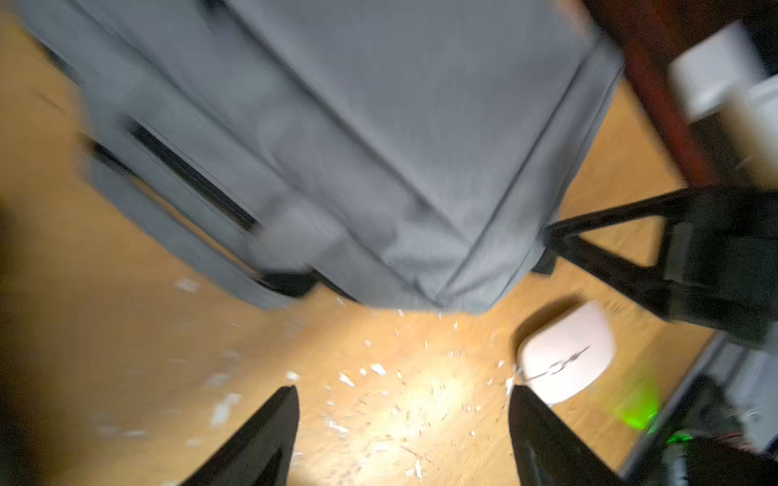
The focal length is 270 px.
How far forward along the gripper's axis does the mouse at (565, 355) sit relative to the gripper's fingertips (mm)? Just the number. 105
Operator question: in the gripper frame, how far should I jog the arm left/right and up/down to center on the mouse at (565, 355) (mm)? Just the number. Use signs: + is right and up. (151, -100)
